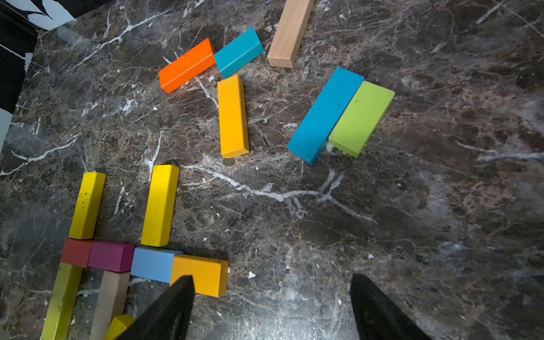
(1) depth check: point (x=421, y=302) vs point (x=405, y=84), which is farther
Solution: Point (x=405, y=84) is more distant.
(2) depth check: point (x=147, y=230) vs point (x=63, y=119), which is farther
Solution: Point (x=63, y=119) is more distant.
(3) depth check: point (x=82, y=80) vs point (x=116, y=168), which is farther
Solution: Point (x=82, y=80) is more distant.
(4) what depth is point (x=395, y=175) at
Solution: I'd say 16.8 centimetres.
